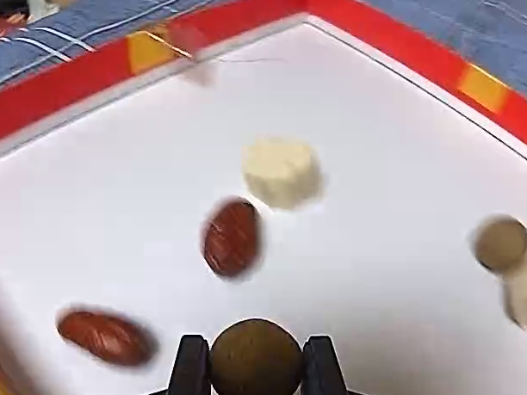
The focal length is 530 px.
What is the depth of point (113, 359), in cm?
15.2
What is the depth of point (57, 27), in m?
0.28
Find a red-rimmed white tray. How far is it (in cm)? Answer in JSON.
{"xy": [76, 185], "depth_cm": 20.6}
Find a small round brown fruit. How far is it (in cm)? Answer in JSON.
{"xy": [252, 360], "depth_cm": 11.0}
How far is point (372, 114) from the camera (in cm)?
25.7
